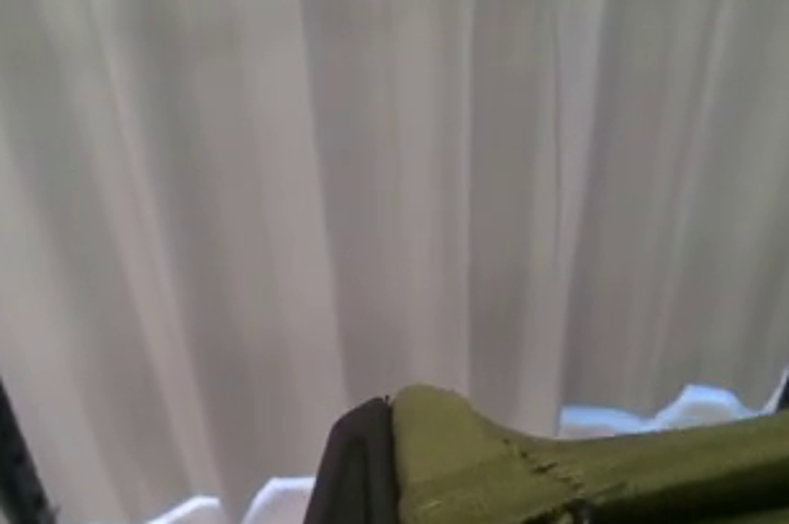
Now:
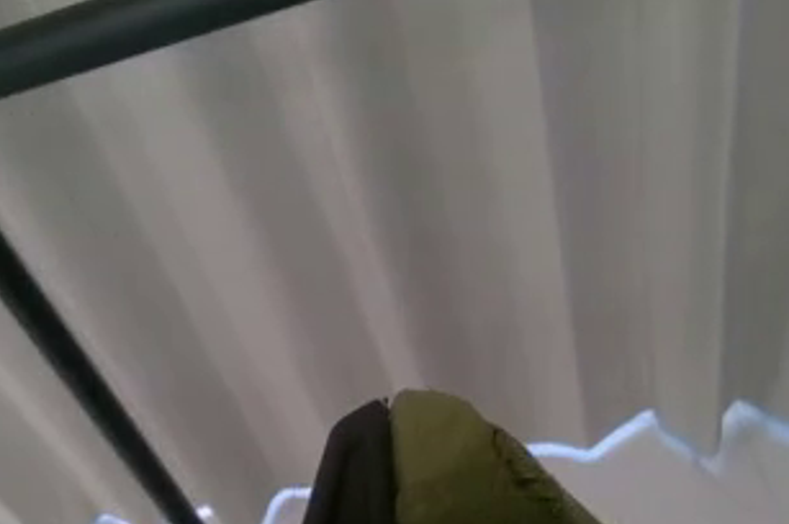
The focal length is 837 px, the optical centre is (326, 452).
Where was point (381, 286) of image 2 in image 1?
[164, 287]
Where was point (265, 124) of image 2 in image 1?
[57, 103]
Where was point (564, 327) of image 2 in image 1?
[334, 345]
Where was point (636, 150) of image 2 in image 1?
[393, 172]
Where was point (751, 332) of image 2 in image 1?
[493, 359]
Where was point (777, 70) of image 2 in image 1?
[502, 110]
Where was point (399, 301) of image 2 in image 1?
[181, 304]
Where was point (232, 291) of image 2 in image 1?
[9, 285]
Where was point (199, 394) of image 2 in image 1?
out of view
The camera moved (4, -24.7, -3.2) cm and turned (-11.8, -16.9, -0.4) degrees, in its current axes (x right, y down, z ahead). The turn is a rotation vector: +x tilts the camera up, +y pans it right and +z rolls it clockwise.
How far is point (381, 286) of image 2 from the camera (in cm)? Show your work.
Same point in image 1: (164, 287)
Lens distortion: small
Corrected for the turn = (164, 287) rotated by (11.8, 16.9, 0.4) degrees = (414, 100)
Parallax in y = 100 - 286 = -186 px
Pixels from centre = 100 - 452 = -352 px
Depth = (focal length * move down - pixels from centre * move ahead) / parallax = (837 * (-24.7) - (-352) * (-3.2)) / (-186) = (-20673.9 - 1126.4) / (-186) = -21800.3 / (-186) = 117.2 cm
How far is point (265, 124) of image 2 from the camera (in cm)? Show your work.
Same point in image 1: (57, 103)
Lens distortion: small
Corrected for the turn = (57, 103) rotated by (11.8, 16.9, 0.4) degrees = (301, -98)
Parallax in y = -98 - 124 = -222 px
Pixels from centre = -98 - 452 = -550 px
Depth = (focal length * move down - pixels from centre * move ahead) / parallax = (837 * (-24.7) - (-550) * (-3.2)) / (-222) = (-20673.9 - 1760) / (-222) = -22433.9 / (-222) = 101.1 cm
